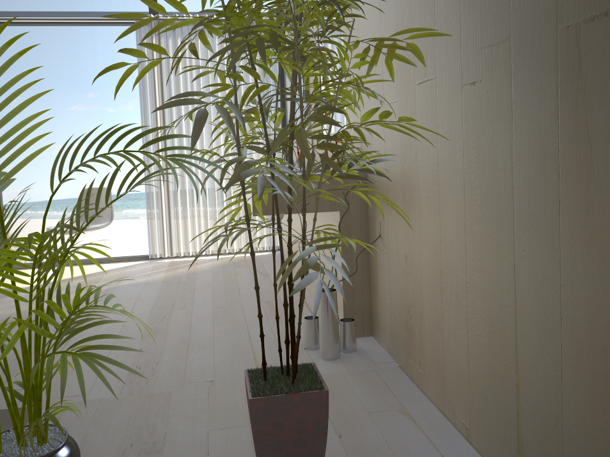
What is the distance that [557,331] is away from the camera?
1.21 meters

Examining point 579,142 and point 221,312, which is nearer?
point 579,142

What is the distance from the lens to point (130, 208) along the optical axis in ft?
48.8

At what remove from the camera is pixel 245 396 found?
209 centimetres

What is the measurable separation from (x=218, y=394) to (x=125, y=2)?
47.1ft

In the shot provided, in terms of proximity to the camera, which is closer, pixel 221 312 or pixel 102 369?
pixel 102 369

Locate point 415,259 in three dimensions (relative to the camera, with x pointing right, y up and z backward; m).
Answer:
(0.40, -0.11, -2.04)

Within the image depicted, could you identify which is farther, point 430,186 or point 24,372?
point 430,186

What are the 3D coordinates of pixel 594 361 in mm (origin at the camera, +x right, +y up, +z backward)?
(558, -256, -1103)

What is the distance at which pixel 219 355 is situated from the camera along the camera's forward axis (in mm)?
2526

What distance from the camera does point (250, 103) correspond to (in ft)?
16.0

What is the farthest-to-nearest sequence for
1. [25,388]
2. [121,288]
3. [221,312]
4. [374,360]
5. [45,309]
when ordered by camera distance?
[121,288], [45,309], [221,312], [374,360], [25,388]

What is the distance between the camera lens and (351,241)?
1578 millimetres

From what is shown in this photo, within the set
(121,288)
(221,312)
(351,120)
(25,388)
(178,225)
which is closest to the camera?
(25,388)

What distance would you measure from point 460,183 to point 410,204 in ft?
1.41

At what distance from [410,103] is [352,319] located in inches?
40.1

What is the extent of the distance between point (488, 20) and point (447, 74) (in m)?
0.27

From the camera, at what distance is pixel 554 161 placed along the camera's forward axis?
117 cm

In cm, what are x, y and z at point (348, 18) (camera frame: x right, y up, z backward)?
(21, 103, -272)

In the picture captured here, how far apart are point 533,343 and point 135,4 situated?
15123 mm

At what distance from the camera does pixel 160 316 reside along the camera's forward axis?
3191 mm

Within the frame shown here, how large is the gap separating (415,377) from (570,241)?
1.13 metres

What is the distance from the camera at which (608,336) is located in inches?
41.6
